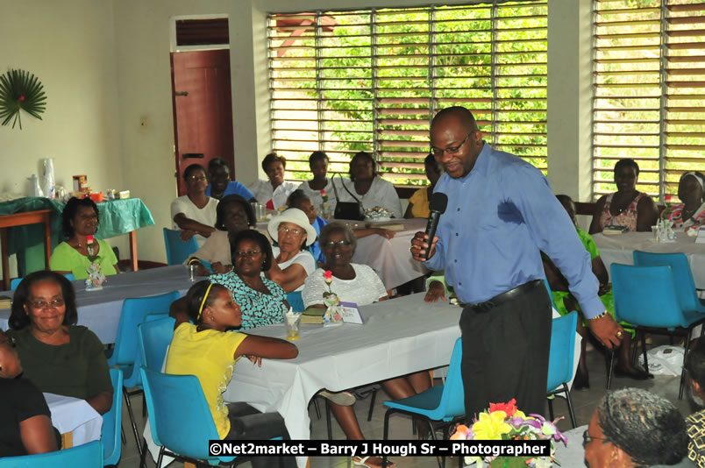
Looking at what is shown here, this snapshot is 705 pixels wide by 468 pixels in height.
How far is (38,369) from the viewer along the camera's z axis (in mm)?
4262

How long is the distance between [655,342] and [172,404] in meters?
4.77

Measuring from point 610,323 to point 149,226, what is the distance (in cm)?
908

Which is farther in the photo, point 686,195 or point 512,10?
point 512,10

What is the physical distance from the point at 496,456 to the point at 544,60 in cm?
724

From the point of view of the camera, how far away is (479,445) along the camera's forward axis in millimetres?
2416

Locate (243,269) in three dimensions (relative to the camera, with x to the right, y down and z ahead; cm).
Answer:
(-62, 20, 534)

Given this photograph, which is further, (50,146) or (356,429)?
(50,146)

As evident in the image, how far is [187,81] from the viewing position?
11156 millimetres

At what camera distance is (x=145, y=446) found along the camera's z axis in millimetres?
5016

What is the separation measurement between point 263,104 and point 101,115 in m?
2.15

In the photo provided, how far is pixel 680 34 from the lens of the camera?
8367 millimetres

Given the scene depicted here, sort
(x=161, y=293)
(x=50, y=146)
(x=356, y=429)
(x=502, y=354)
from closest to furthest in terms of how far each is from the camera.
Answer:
(x=502, y=354) < (x=356, y=429) < (x=161, y=293) < (x=50, y=146)

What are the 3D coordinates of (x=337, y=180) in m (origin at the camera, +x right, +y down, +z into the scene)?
(-0.16, -0.55, 9.79)

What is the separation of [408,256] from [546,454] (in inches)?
239

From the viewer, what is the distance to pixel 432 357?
15.9 ft

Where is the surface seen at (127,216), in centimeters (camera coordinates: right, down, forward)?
(-251, -19, 1057)

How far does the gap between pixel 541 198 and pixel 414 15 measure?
6643 mm

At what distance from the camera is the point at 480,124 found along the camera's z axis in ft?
31.8

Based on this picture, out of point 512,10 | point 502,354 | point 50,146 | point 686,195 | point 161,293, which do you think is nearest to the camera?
point 502,354

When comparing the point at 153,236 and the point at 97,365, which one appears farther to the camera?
the point at 153,236

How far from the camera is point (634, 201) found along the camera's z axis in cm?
807

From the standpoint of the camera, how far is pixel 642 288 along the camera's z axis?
20.6 feet
